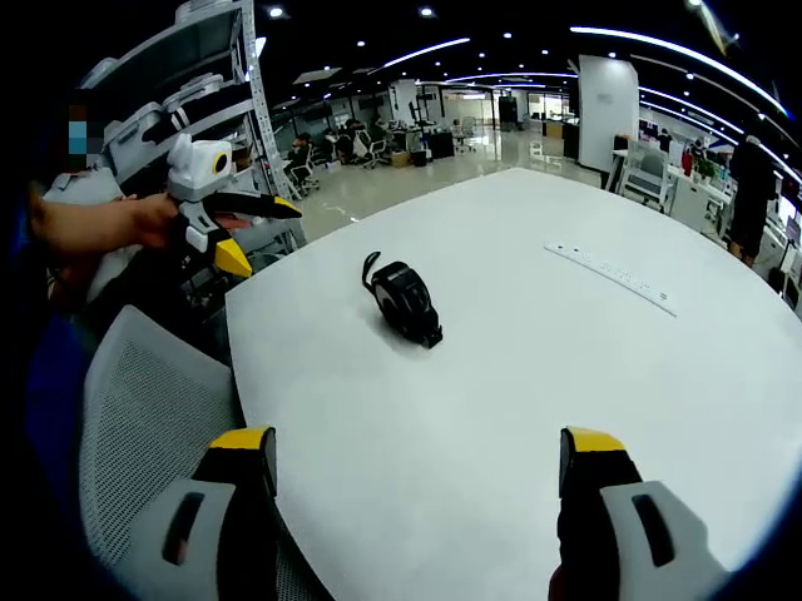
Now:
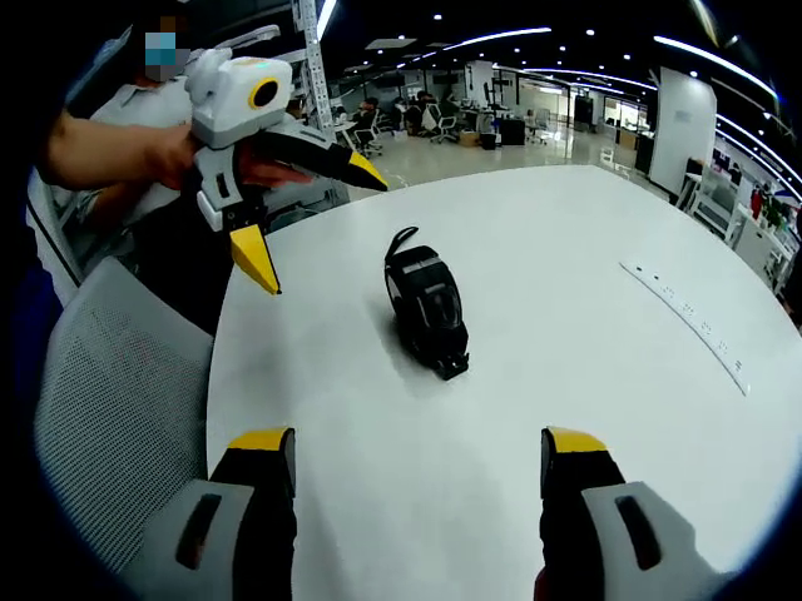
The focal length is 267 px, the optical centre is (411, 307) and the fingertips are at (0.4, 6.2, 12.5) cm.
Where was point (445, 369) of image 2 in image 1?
[428, 341]
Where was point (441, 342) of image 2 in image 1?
[422, 322]
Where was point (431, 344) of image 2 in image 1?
[415, 324]
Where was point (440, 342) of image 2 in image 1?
[421, 322]
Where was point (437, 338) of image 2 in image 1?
[419, 318]
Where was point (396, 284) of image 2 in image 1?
[384, 289]
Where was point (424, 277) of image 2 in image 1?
[402, 280]
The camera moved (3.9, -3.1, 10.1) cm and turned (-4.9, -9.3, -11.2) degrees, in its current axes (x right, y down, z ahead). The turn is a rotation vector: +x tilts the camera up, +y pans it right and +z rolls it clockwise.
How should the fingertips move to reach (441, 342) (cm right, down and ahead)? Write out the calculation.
Match in image 1: (422, 322)
Lens distortion: small
Corrected for the turn = (422, 322) rotated by (4.9, 9.3, 11.2) degrees = (465, 305)
Shift in y = 305 − 342 = -37 px
Pixels from centre = 305 − 307 = -2 px
Depth = (focal length × move down − pixels from centre × move ahead) ÷ shift = (267 × (-3.1) − (-2) × 10.1) ÷ (-37) = (-827.7 − (-20.2)) ÷ (-37) = -807.5 ÷ (-37) = 21.8 cm
Right of the camera = (x − centre x) × depth ÷ focal length = (441 − 411) × 21.8 ÷ 267 = 2.4 cm
Down from the camera = (y − centre y) × depth ÷ focal length = (342 − 307) × 21.8 ÷ 267 = 2.9 cm
Offset = (right, down, depth) − fingertips = (2.4, 2.9, 21.8) − (0.4, 6.2, 12.5) = (2.0, -3.3, 9.3) cm
Would closing now pinch that exact spot? no
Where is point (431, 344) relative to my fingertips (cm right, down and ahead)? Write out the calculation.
Match in image 1: (415, 324)
Lens distortion: small
Corrected for the turn = (415, 324) rotated by (4.9, 9.3, 11.2) degrees = (457, 306)
Shift in y = 306 − 344 = -38 px
Pixels from centre = 306 − 307 = -1 px
Depth = (focal length × move down − pixels from centre × move ahead) ÷ shift = (267 × (-3.1) − (-1) × 10.1) ÷ (-38) = (-827.7 − (-10.1)) ÷ (-38) = -817.6 ÷ (-38) = 21.5 cm
Right of the camera = (x − centre x) × depth ÷ focal length = (431 − 411) × 21.5 ÷ 267 = 1.6 cm
Down from the camera = (y − centre y) × depth ÷ focal length = (344 − 307) × 21.5 ÷ 267 = 3.0 cm
Offset = (right, down, depth) − fingertips = (1.6, 3.0, 21.5) − (0.4, 6.2, 12.5) = (1.2, -3.2, 9.0) cm
Would closing now pinch that exact spot? no
